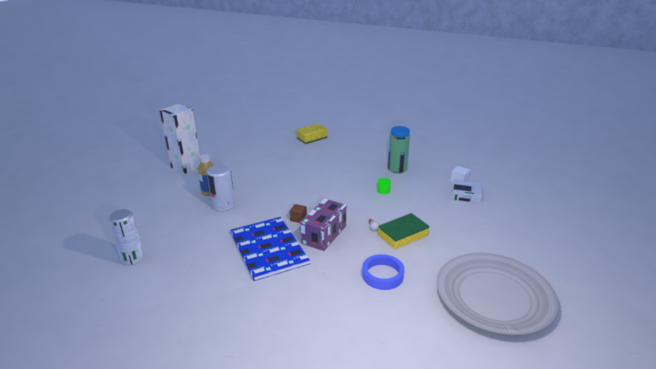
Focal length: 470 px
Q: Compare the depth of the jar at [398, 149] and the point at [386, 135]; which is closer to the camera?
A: The jar at [398, 149]
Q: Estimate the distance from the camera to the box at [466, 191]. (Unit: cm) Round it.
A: 137 cm
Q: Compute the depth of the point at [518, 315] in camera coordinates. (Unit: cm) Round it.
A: 98 cm
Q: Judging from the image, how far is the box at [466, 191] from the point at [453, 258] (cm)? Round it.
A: 32 cm
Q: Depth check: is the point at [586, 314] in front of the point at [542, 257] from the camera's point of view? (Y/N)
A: Y
